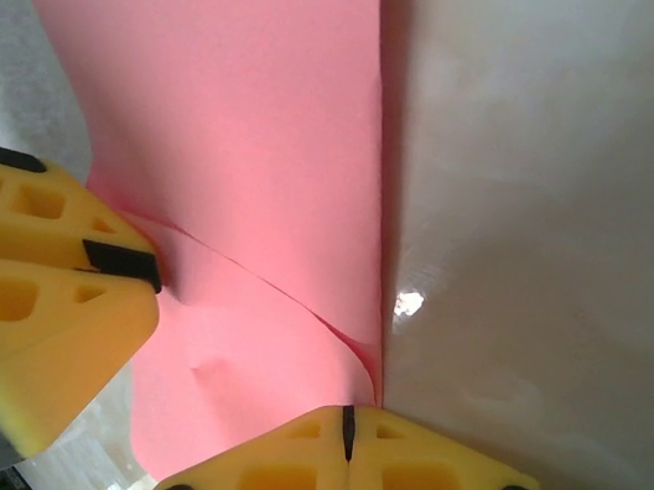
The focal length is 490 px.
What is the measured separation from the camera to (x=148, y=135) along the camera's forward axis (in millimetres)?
113

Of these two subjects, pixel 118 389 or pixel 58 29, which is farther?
pixel 118 389

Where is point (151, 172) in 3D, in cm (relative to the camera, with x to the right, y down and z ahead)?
(-4.1, -1.7, 11.7)

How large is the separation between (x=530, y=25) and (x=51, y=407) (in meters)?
0.11

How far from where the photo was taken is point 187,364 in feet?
0.45

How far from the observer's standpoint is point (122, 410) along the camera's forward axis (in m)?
0.19

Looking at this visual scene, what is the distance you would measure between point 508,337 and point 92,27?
0.368 feet

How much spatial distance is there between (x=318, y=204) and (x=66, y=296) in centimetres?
5.7

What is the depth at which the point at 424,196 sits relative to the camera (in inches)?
2.70

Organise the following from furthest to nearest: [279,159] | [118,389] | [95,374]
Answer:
[118,389] → [95,374] → [279,159]

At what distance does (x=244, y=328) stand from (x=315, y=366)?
0.02m

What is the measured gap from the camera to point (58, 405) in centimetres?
10.2

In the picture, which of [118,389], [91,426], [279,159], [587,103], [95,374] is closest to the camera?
[587,103]

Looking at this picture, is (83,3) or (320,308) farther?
(83,3)

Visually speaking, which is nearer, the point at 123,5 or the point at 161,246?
the point at 123,5

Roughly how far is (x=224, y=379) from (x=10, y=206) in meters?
0.06

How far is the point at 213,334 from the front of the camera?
122 mm

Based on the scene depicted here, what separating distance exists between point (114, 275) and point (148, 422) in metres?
0.08

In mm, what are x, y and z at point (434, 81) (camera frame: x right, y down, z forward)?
(14, -21, 62)

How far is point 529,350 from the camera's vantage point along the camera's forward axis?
0.07 meters

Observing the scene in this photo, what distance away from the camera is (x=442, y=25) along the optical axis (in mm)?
59

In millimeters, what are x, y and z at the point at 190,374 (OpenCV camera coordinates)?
(-39, 37, 139)

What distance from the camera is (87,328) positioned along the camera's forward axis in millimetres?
100
